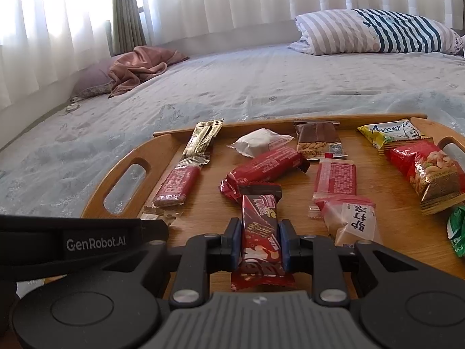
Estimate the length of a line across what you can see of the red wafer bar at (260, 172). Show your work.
Real span ≈ 8.0 cm
Edge pixels: (220, 191), (301, 154)
Apparent span = √((301 − 220)² + (191 − 154)²) = 89 px
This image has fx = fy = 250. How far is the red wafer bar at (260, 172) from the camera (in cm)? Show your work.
Depth = focal length × real span ÷ apparent span = 250 × 8.0 ÷ 89 = 22.5 cm
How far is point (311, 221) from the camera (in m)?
0.180
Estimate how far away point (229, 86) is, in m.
0.600
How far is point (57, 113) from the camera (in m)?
0.833
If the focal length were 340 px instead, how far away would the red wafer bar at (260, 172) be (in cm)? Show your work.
Depth = focal length × real span ÷ apparent span = 340 × 8.0 ÷ 89 = 30.6 cm
